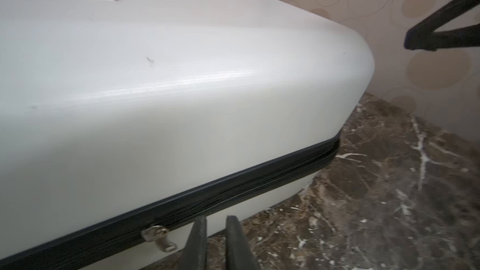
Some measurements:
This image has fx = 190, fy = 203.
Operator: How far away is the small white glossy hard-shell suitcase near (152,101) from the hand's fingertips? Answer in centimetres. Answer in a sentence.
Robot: I'd put it at 6.6 centimetres.
